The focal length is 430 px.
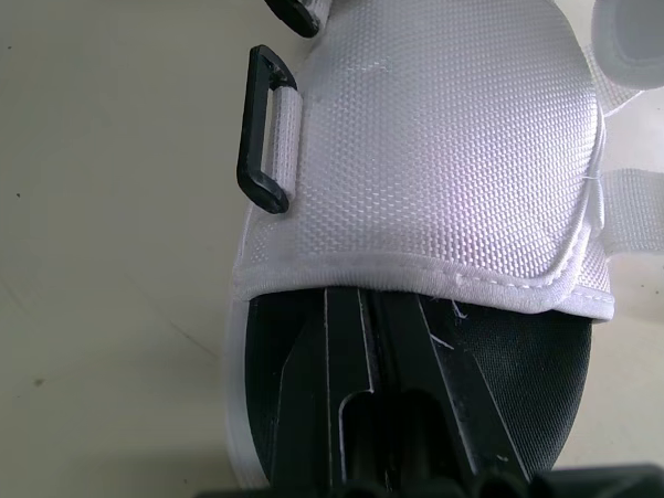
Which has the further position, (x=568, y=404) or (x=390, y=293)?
(x=568, y=404)

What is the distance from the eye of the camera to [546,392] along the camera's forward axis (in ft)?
0.334

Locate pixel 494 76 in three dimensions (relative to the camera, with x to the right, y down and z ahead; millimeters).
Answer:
(38, -40, 99)

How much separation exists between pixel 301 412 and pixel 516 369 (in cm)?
6.3

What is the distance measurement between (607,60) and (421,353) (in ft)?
0.339

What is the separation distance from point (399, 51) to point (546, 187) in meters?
0.044

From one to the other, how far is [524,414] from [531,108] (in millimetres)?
71

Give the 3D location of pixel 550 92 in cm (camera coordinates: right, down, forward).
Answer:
(5.3, -3.8, 10.5)

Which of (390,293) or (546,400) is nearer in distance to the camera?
(390,293)

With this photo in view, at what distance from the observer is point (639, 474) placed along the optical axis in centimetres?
5.0

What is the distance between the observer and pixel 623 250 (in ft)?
0.408

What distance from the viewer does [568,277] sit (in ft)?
0.296

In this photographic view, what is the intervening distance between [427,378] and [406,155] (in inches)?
1.72

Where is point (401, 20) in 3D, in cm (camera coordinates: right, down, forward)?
(1.6, -5.3, 9.9)

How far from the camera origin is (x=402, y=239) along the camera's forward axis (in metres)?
0.077

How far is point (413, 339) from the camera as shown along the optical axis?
0.065 m

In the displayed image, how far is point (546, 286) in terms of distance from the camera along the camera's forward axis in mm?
85

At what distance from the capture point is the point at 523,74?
103 millimetres

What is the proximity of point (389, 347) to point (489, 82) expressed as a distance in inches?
2.69

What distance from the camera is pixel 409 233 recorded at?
3.05 inches
